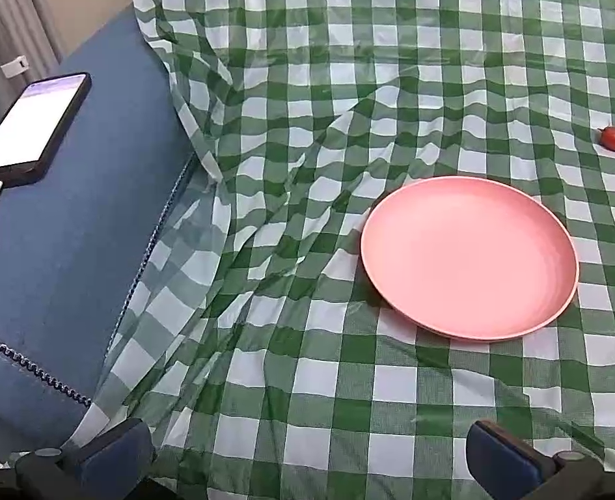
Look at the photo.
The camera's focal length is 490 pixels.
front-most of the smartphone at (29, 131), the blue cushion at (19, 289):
blue cushion
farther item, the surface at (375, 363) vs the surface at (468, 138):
surface at (468, 138)
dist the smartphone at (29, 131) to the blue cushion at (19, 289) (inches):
6.2
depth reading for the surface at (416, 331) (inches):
15.1
